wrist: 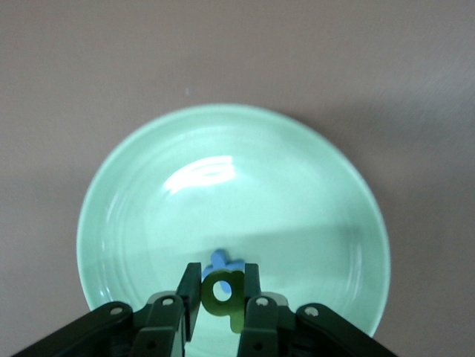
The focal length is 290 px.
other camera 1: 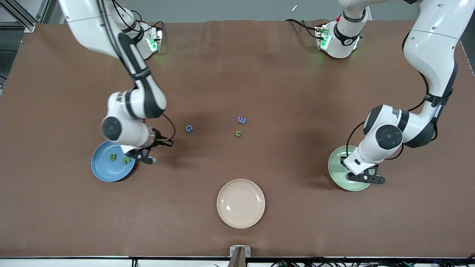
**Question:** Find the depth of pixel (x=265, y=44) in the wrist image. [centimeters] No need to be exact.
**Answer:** That's 18 cm.

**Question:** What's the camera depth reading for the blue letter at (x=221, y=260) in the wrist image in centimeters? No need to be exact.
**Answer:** 20 cm from the camera.

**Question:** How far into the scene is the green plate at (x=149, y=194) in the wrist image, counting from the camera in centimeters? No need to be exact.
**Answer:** Close to 20 cm.

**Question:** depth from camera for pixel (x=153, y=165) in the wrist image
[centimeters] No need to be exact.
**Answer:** 20 cm or so.

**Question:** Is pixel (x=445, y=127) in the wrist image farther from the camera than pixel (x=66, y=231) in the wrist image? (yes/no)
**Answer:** no

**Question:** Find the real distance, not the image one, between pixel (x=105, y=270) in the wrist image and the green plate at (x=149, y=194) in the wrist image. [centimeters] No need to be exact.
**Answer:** Looks like 6 cm.

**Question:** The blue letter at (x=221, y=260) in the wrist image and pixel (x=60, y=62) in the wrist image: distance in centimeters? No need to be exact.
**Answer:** Approximately 18 cm.

